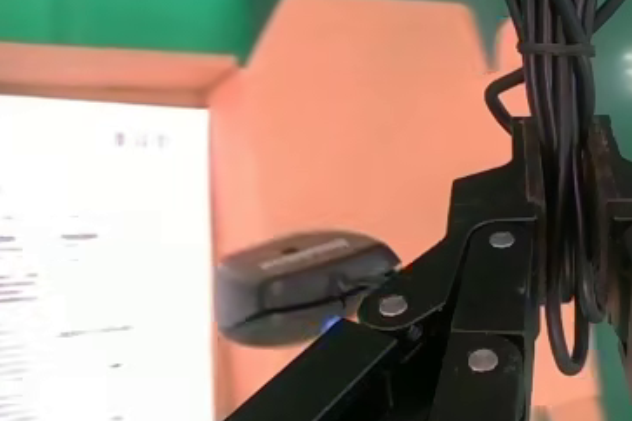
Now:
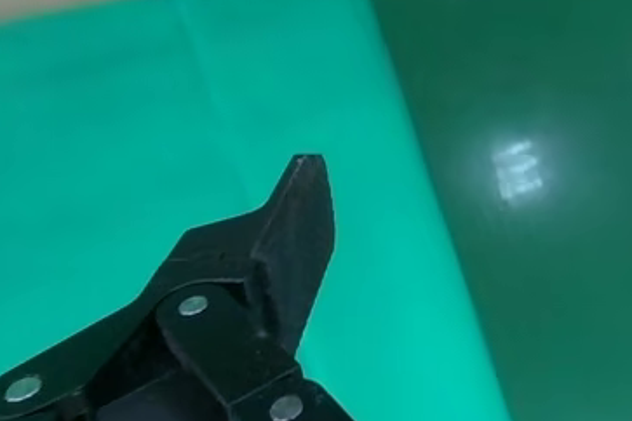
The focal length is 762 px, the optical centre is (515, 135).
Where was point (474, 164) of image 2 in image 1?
out of view
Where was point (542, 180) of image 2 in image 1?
out of view
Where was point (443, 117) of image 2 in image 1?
out of view
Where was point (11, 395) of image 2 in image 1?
on the gripper
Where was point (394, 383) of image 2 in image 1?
out of view
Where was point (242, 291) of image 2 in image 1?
on the gripper
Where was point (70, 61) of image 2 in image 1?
out of view
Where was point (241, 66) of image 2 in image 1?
out of view
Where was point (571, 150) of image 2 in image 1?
out of view
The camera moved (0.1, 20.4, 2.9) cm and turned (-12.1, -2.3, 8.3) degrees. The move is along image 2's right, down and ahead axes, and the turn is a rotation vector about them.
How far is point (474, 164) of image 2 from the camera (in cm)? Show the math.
Match in image 1: out of view, so can't triangulate
Depth ~ 47.7 cm
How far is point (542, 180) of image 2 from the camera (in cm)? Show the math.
Match in image 1: out of view, so can't triangulate
Depth ~ 51.2 cm
